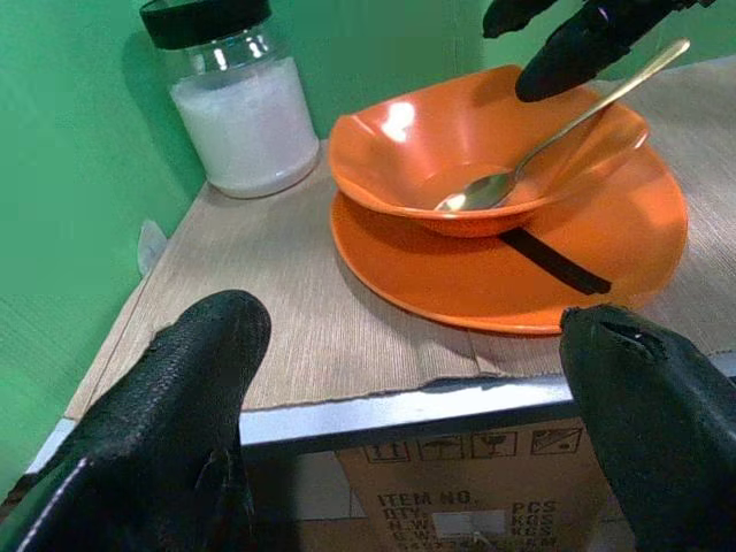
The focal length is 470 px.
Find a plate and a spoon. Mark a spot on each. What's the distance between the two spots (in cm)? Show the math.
Plate: pixel (622, 229), depth ≈ 27.3 cm
Spoon: pixel (481, 194), depth ≈ 32.0 cm
Gap in the image plane ≈ 7.7 cm
Depth gap = 32.0 − 27.3 = 4.7 cm
Total distance = √(gap in the image plane² + depth gap²) = √(7.7² + 4.7²) = 9.0 cm
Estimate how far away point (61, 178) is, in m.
0.279
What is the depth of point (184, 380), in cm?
6.7
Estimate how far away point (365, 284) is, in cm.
27.5
